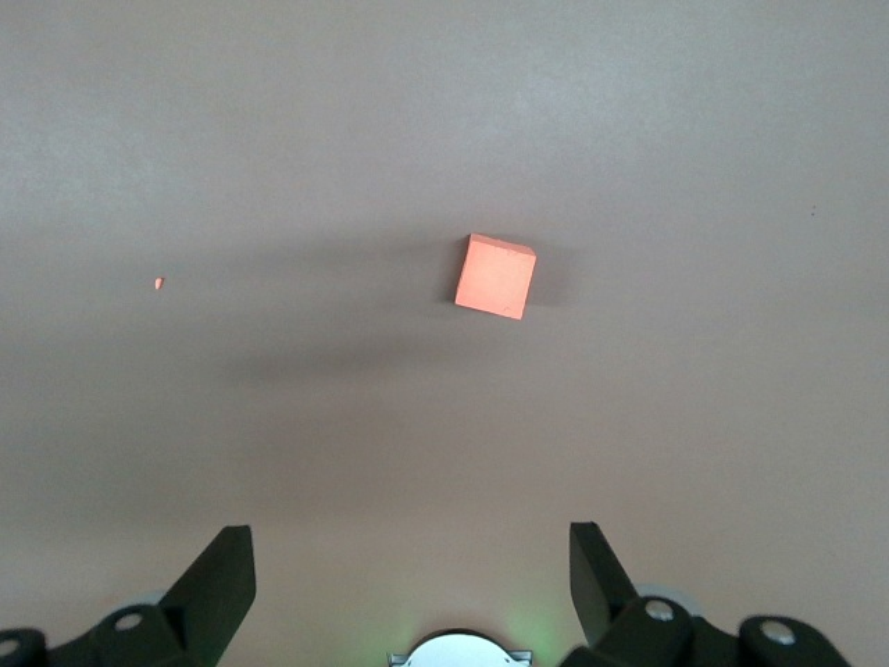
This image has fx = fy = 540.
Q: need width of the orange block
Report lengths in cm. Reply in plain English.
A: For the orange block, the width is 6.0 cm.
